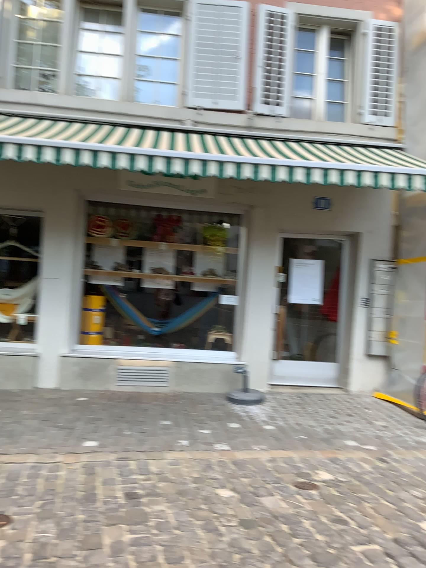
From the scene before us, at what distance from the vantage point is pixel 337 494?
3197 millimetres

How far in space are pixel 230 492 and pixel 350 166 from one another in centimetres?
323

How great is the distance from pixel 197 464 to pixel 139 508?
810 millimetres

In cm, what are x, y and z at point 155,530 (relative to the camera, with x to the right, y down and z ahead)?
(-32, 141, 264)

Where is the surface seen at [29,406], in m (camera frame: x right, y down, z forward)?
(-1.92, 1.34, 4.95)

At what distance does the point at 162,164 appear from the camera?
4.55m

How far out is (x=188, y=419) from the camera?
4.81m

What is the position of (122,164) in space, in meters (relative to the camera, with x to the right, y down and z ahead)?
(-0.85, -1.08, 4.48)

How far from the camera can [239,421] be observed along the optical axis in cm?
480

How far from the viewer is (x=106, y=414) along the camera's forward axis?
482 centimetres

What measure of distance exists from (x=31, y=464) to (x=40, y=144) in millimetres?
2790

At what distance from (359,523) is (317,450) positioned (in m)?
1.22

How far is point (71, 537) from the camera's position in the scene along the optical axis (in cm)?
256

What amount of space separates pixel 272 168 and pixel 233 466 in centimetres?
272

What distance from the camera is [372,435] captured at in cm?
449

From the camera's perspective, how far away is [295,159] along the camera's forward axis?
4.77 metres

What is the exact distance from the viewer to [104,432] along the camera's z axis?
4.28 metres
